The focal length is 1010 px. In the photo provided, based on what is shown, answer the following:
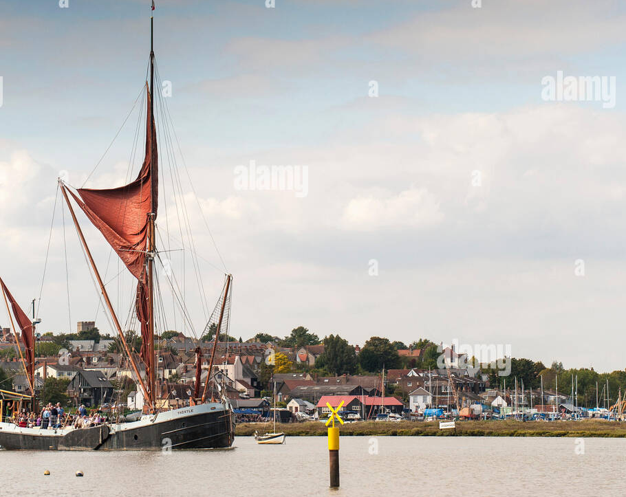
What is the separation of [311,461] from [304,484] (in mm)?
22519

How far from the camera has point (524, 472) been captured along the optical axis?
62384mm

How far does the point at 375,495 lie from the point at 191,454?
33.9 m

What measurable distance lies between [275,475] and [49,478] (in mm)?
12751

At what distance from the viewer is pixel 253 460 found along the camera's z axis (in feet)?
236

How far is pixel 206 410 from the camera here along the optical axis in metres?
79.2

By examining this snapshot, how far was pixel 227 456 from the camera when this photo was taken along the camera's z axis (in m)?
76.0

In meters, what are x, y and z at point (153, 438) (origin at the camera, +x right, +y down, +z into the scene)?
(-12.22, 14.50, 76.95)

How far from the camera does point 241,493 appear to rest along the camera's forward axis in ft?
154

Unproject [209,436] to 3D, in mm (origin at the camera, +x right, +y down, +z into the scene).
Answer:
(-8199, 14903, 79891)

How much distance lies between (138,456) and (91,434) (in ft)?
26.1

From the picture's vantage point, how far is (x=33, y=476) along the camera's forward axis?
58.2 meters

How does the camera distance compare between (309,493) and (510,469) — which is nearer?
(309,493)

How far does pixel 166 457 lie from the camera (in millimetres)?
71595

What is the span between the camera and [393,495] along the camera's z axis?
4569cm

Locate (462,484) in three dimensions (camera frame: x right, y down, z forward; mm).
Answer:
(7780, 12298, 53359)

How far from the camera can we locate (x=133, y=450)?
78.6m

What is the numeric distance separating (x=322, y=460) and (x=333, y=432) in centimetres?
4020

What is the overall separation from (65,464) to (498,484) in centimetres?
3086
